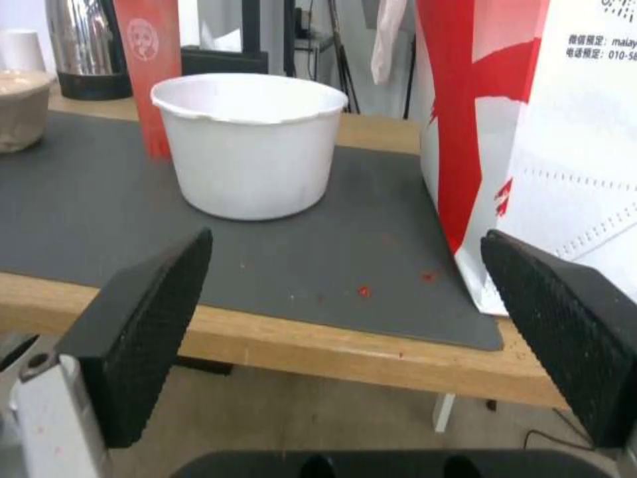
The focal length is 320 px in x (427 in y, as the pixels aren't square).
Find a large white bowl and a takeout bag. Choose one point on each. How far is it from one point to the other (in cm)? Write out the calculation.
Large white bowl: at (249, 142), depth ≈ 31.5 cm
Takeout bag: at (531, 132), depth ≈ 22.9 cm
Difference in the image plane ≈ 22.1 cm
Depth difference = 31.5 − 22.9 = 8.6 cm
Total distance = √(difference in the image plane² + depth difference²) = √(22.1² + 8.6²) = 23.7 cm
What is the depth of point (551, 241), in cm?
24.5
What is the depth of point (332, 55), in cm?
276.3
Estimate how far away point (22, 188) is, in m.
0.379
